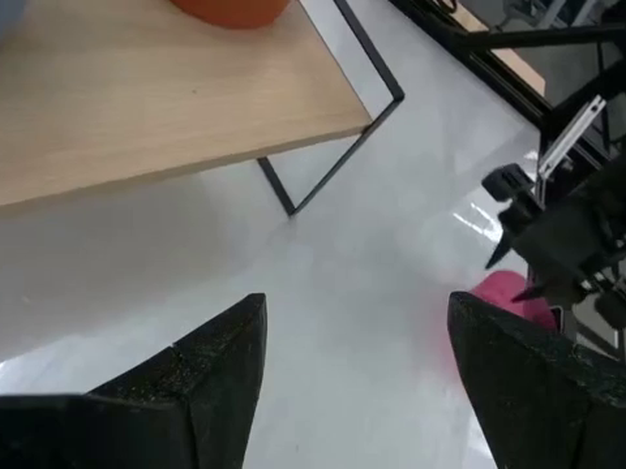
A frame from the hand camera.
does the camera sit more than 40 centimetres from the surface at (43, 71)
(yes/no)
no
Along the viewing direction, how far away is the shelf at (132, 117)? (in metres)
0.216 metres
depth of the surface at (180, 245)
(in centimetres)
35.6 centimetres
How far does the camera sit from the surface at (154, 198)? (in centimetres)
36.3 centimetres
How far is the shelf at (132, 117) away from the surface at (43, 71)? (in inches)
1.7 inches
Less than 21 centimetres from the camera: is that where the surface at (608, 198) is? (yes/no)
no
